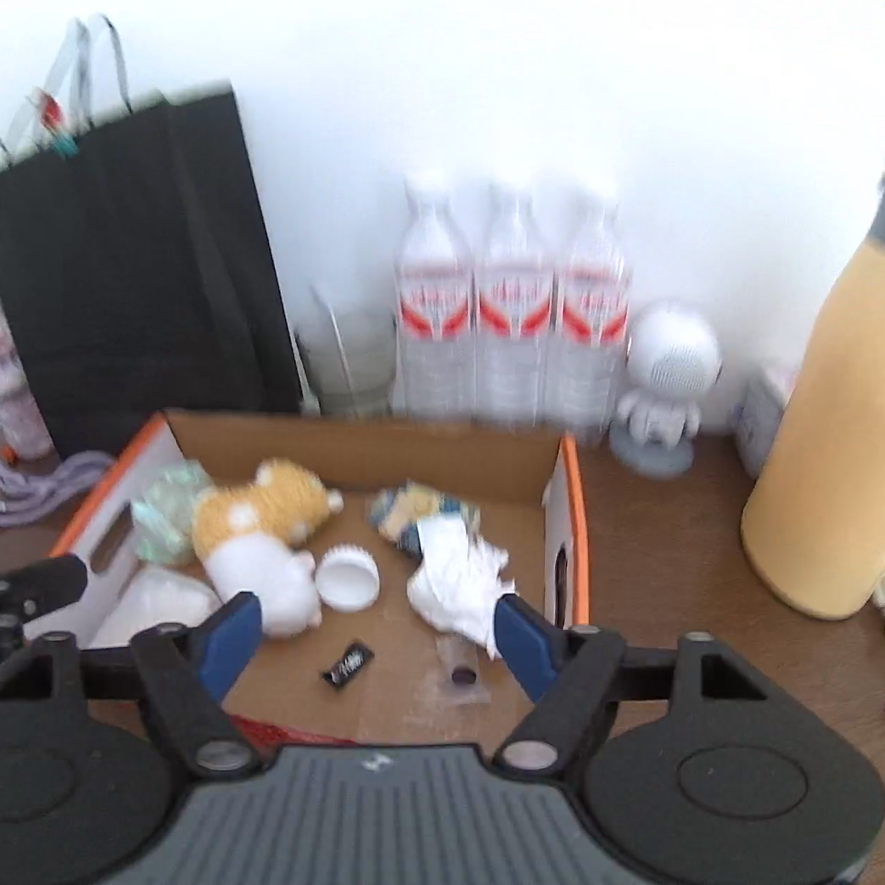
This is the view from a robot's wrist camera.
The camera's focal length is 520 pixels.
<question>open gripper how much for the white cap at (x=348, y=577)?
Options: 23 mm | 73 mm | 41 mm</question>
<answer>41 mm</answer>
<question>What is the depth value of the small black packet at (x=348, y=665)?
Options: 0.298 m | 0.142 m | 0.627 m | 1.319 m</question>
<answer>0.298 m</answer>
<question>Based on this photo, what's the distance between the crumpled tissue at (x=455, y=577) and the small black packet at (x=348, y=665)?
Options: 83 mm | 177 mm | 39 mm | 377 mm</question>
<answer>83 mm</answer>
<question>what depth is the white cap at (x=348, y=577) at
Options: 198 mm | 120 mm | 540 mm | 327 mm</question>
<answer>327 mm</answer>
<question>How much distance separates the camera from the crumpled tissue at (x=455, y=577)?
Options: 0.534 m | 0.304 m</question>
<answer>0.304 m</answer>
